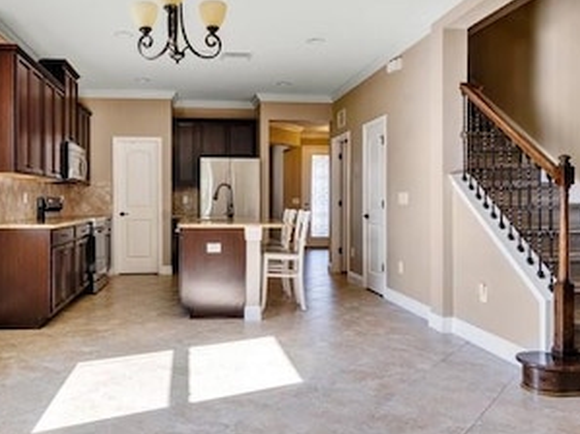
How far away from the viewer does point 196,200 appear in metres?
8.86

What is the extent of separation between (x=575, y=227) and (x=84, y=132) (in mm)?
5827

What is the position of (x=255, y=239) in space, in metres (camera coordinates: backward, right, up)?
(-5.05, -0.34, -0.20)

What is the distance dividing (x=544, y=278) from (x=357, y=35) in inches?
112

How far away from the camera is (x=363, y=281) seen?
7.21 meters

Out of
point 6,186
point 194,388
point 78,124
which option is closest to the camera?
point 194,388

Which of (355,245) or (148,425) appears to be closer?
(148,425)

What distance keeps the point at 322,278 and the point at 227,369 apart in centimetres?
445

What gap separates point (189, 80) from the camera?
7153 mm

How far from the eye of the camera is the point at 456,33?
4.70 m

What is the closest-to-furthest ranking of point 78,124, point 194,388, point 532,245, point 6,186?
point 194,388, point 532,245, point 6,186, point 78,124

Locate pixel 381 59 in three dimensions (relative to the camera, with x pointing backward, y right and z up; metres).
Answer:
(-6.21, 0.97, 1.74)

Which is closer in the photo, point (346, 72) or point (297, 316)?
point (297, 316)

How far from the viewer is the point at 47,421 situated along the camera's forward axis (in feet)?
8.54

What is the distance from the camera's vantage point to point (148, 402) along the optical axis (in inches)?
114

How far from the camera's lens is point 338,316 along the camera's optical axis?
526 cm

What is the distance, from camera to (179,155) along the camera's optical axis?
8.88 m

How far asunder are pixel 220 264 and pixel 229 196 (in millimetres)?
3714

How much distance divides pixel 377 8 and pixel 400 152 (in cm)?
163

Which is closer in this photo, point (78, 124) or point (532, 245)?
point (532, 245)

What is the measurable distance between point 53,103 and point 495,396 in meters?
4.83

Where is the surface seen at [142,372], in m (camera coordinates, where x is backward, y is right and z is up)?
(-3.40, -0.93, -0.97)

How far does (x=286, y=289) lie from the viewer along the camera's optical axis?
640 cm
